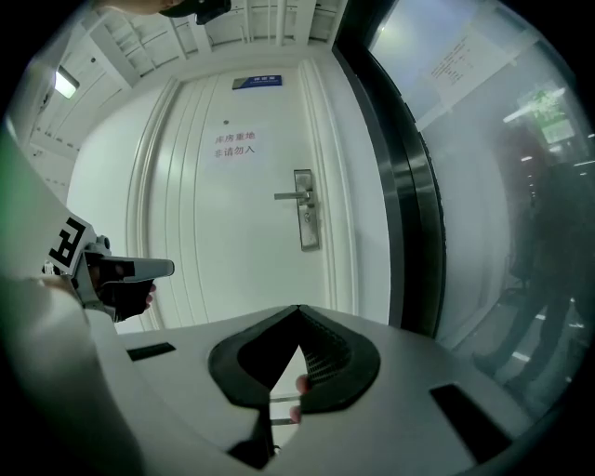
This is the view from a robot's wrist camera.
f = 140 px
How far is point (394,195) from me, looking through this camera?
~51.3 cm

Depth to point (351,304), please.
~51.2 cm

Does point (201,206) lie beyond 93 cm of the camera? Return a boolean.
false

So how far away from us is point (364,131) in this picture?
~56.2 cm

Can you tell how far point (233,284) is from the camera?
~51.8 cm

